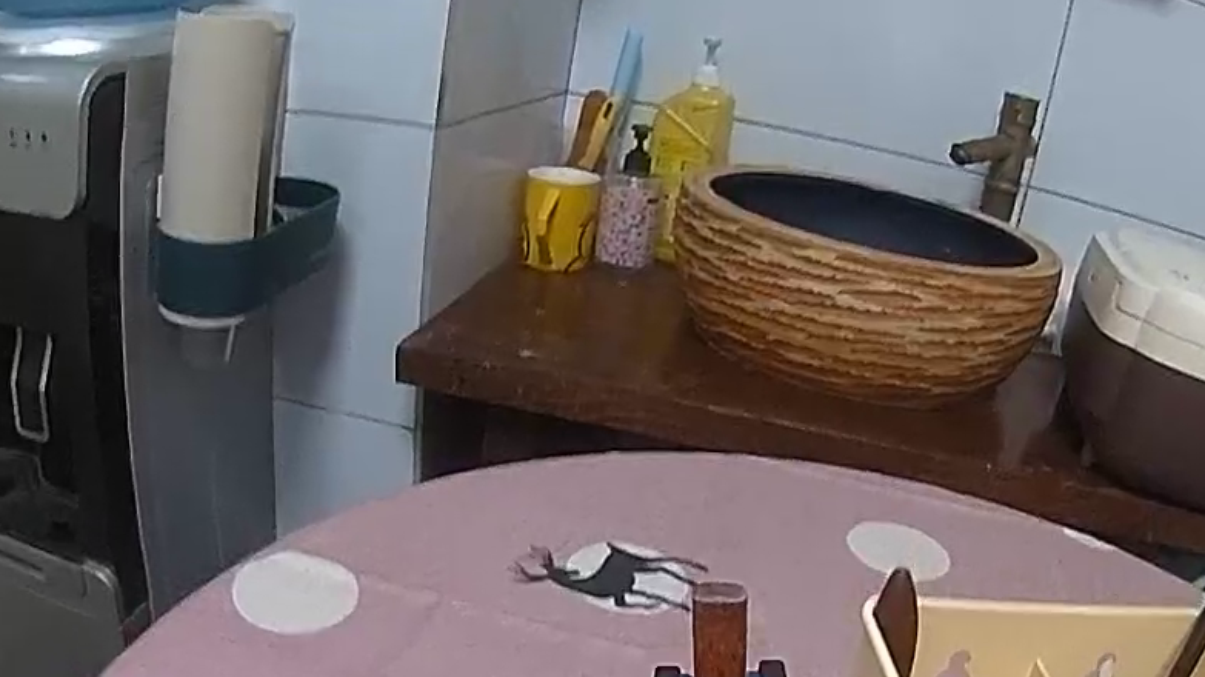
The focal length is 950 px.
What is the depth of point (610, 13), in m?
1.088
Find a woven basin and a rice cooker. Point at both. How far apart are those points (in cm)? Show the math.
Woven basin: pixel (834, 282), depth ≈ 76.5 cm
Rice cooker: pixel (1184, 373), depth ≈ 69.7 cm
Offset across the image ≈ 29.1 cm
Depth offset = 76.5 − 69.7 = 6.8 cm
Distance = √(offset across the image² + depth offset²) = √(29.1² + 6.8²) = 29.9 cm
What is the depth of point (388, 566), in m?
0.512
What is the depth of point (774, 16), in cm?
106.9
